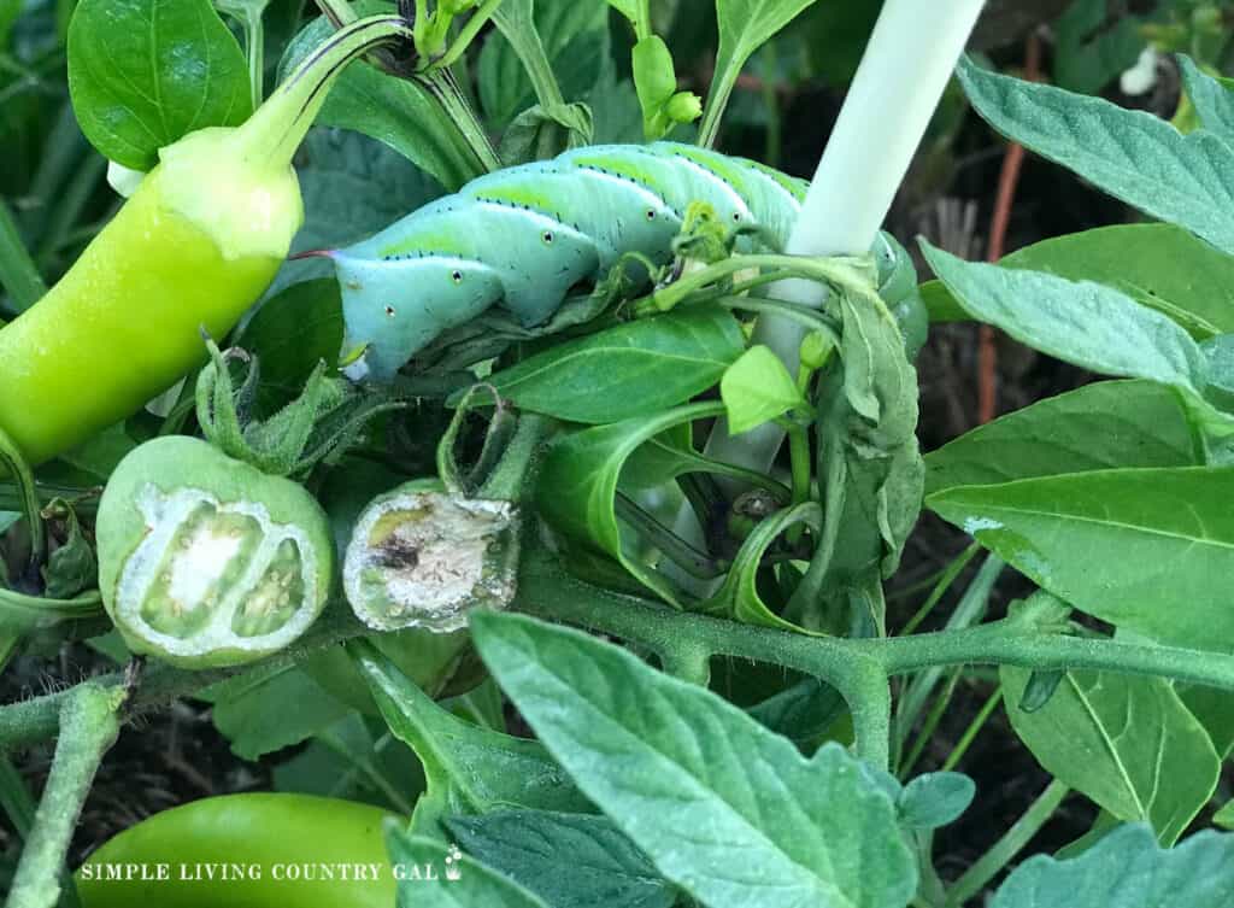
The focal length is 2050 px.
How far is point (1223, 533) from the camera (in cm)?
26.5
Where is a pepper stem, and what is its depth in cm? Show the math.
Position in the image: (312, 88)
Edge pixels: (248, 153), (387, 15)
Size in the image = √((387 - 248)² + (153 - 15)²) = 196 px
Physical size ≈ 2.6 cm
Distance from the camera = focal length × physical size / size in the image = 2050 × 2.6 / 196 = 27.2 cm
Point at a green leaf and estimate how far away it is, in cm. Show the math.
Position in the image: (1071, 438)
Edge pixels: (926, 464), (1185, 415)
Size in the image = √((1185 - 926)² + (464 - 415)²) = 264 px
Physical size ≈ 3.9 cm
Distance from the camera = focal length × physical size / size in the image = 2050 × 3.9 / 264 = 30.3 cm
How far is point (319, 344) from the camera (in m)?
0.317
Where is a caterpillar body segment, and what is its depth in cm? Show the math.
Position in the image: (541, 239)
Edge pixels: (345, 302), (804, 183)
Size in the image = √((804 - 345)² + (302 - 183)²) = 474 px
Physical size ≈ 6.7 cm
Distance from the camera = focal length × physical size / size in the image = 2050 × 6.7 / 474 = 29.0 cm
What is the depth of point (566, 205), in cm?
28.9
